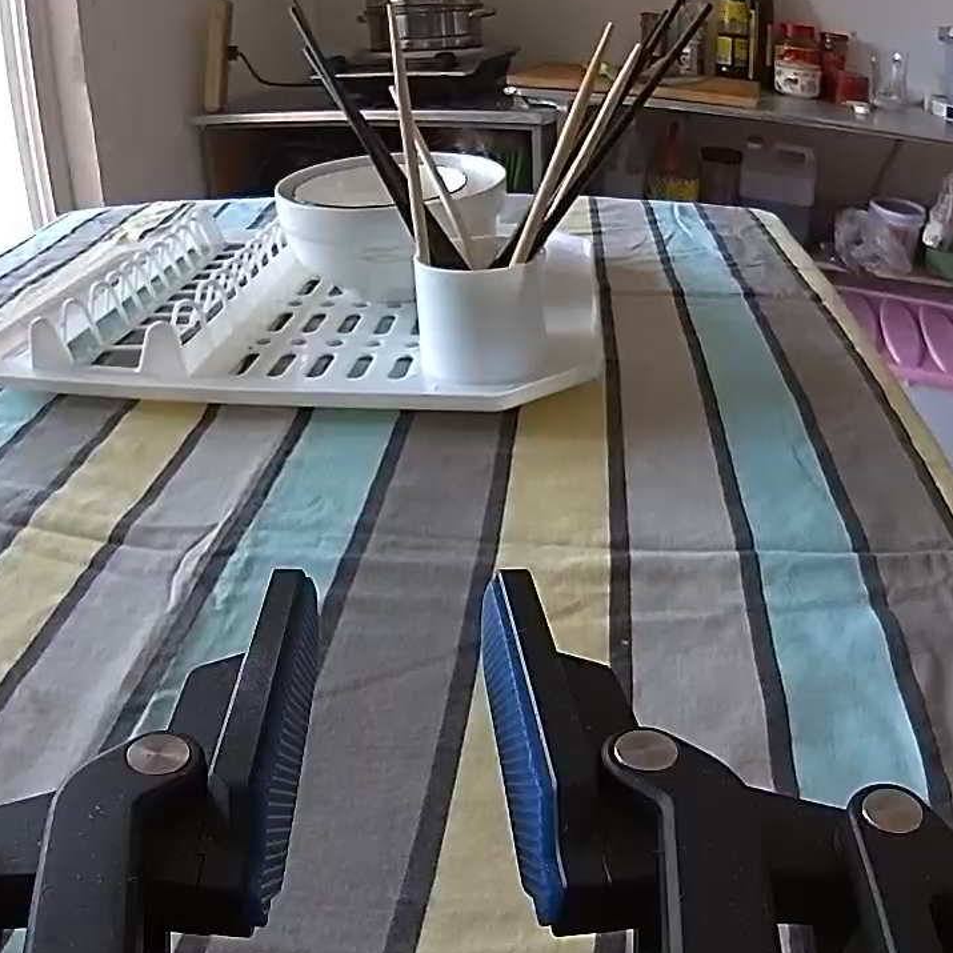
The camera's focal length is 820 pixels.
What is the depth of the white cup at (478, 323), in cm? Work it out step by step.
Real span ≈ 6.5 cm
Edges: (418, 324), (546, 322)
Span in the image = √((546 - 418)² + (324 - 322)²) = 128 px
Depth = focal length · real span / span in the image = 820 · 6.5 / 128 = 41.6 cm
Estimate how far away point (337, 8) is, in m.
1.847
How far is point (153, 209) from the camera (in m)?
0.826
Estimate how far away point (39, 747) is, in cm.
23.2
